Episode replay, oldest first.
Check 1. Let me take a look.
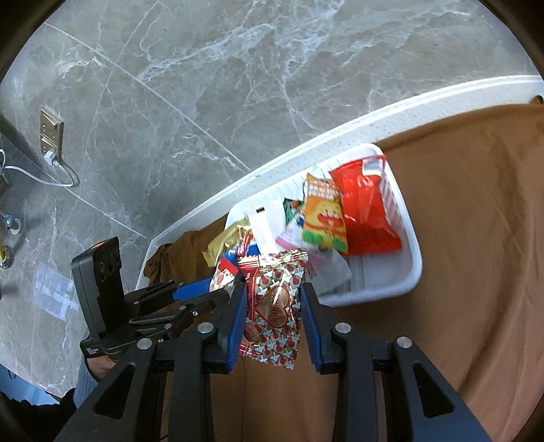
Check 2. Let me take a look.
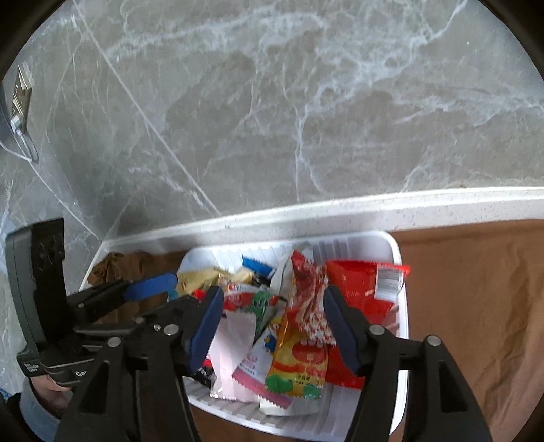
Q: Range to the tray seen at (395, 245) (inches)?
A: 7 in
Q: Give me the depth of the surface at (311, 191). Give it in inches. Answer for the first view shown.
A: 9 in
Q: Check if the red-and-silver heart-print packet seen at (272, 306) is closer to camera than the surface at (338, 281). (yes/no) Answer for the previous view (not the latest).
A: Yes
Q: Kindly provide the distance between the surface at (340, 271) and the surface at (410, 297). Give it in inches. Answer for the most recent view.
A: 3 in
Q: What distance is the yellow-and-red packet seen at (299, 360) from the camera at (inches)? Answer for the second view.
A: 5 in
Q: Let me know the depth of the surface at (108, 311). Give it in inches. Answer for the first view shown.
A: 6 in
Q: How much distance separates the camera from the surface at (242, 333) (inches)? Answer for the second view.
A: 6 in
